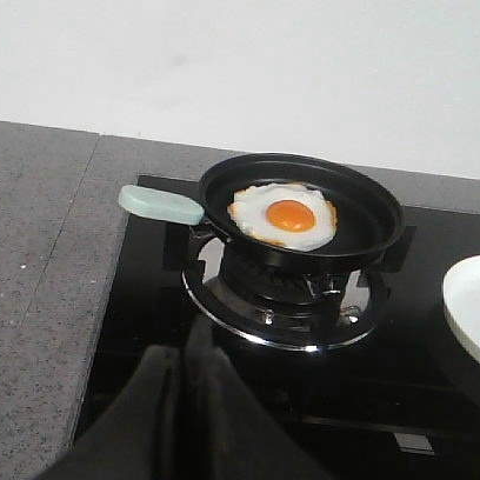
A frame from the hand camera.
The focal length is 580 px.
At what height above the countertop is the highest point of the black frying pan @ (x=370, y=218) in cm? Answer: Its top is 12.1 cm up.
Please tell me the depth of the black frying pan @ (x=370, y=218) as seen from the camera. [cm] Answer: The depth is 48.8 cm.
